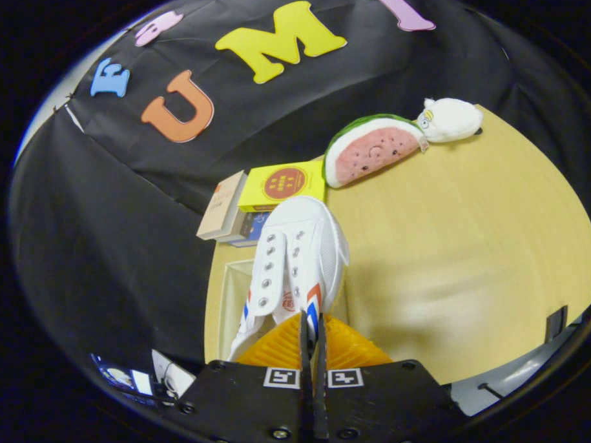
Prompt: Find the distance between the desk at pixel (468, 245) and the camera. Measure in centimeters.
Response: Approximately 28.8 centimetres.

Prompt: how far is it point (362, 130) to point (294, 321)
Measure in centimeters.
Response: Approximately 49.2 centimetres.

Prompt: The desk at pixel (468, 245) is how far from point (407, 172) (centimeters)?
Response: Approximately 27.7 centimetres.

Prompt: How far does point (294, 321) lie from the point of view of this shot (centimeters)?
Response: Approximately 12.6 centimetres.

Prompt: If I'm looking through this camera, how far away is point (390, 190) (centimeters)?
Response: Approximately 47.6 centimetres.

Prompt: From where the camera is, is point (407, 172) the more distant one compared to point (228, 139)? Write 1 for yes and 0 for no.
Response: 0

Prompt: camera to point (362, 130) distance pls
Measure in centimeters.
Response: Approximately 44.7 centimetres.

